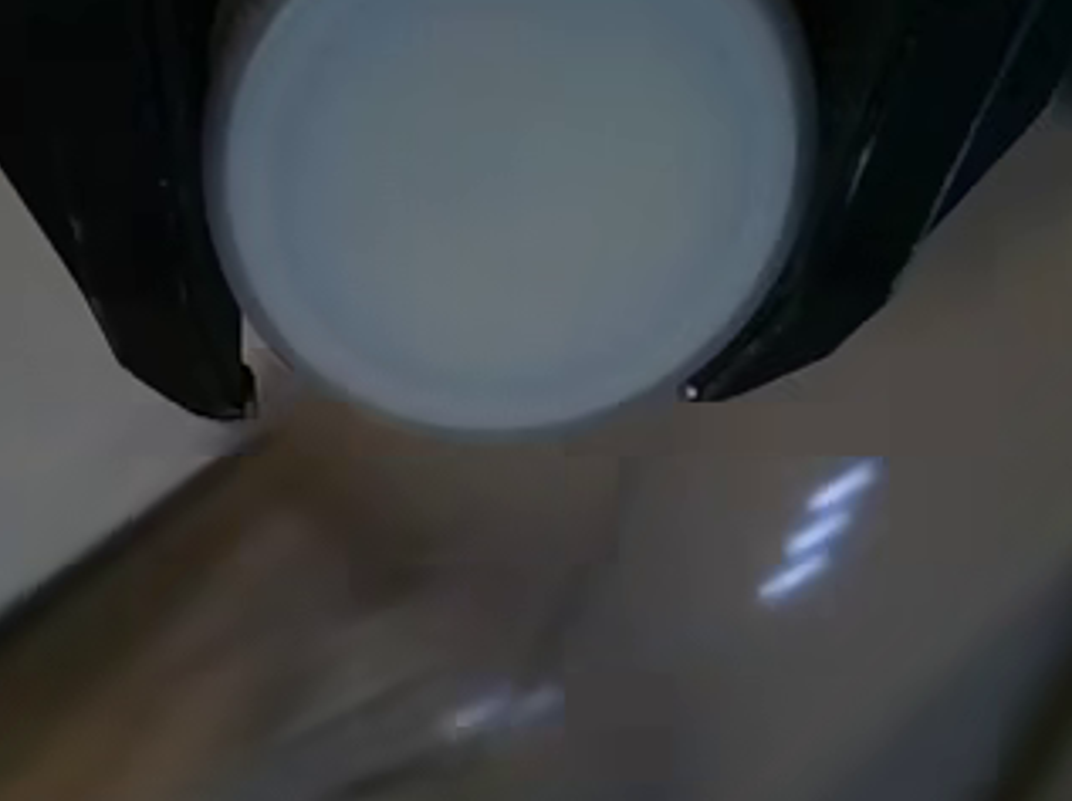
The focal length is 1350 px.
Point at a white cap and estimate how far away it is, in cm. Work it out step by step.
Location: (508, 157)
Edge pixels: (211, 99), (813, 99)
Apparent size = 813 - 211 = 602 px
Actual size ≈ 3.3 cm
Distance from the camera = focal length * actual size / apparent size = 1350 * 3.3 / 602 = 7.4 cm
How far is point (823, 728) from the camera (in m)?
0.79
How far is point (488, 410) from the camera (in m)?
0.09
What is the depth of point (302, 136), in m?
0.07
